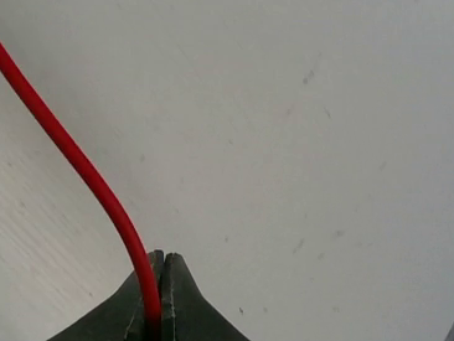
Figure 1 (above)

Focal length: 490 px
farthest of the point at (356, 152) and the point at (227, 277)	The point at (356, 152).
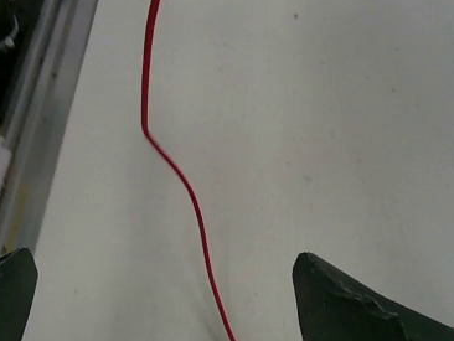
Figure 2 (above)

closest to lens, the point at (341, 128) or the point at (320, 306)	The point at (320, 306).
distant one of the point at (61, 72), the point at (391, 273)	The point at (61, 72).
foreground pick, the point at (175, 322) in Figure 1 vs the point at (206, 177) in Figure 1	The point at (175, 322) in Figure 1.
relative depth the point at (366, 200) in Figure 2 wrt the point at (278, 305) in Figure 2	51 mm.
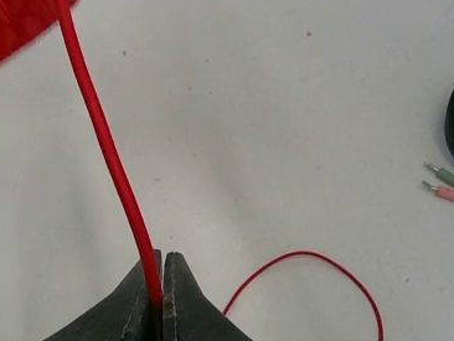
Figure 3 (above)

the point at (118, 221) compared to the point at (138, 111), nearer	The point at (118, 221).
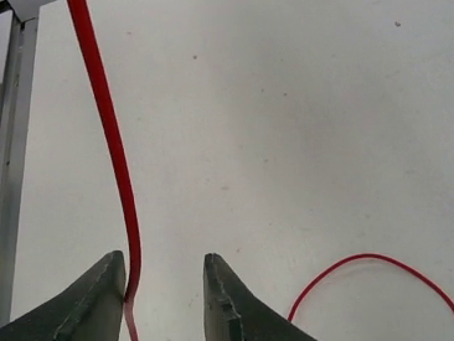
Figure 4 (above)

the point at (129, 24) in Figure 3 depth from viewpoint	620 mm.
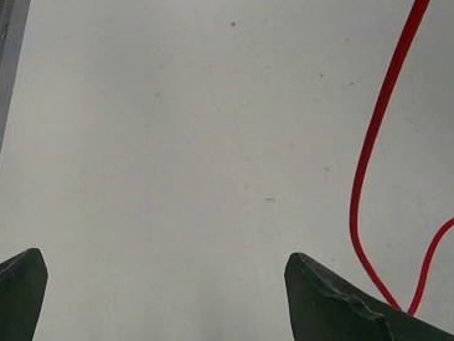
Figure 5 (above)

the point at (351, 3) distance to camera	451 mm.
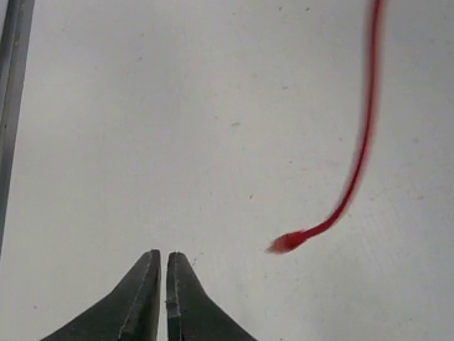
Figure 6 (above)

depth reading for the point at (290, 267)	279 mm.
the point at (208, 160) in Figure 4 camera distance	458 mm.
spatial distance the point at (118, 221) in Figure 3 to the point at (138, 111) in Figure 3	140 mm.
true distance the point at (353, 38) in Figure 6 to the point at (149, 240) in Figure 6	210 mm.
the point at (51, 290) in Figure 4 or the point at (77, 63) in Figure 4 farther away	The point at (77, 63) in Figure 4.
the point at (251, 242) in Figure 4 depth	391 mm.
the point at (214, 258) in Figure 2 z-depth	342 mm.
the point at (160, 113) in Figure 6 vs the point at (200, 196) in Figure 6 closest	The point at (200, 196) in Figure 6.
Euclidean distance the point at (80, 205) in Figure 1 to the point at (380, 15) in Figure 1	317 mm.
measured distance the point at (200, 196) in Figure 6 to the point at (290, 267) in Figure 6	85 mm.
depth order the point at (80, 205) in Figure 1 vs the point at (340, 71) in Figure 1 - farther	The point at (340, 71) in Figure 1.
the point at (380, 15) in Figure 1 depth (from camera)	449 mm.
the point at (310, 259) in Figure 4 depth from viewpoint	370 mm.
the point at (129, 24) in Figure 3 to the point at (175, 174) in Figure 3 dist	255 mm.
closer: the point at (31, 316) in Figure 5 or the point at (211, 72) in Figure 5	The point at (31, 316) in Figure 5.
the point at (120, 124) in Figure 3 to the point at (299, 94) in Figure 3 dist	189 mm.
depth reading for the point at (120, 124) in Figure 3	510 mm.
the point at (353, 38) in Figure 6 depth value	375 mm.
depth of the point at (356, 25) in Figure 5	431 mm.
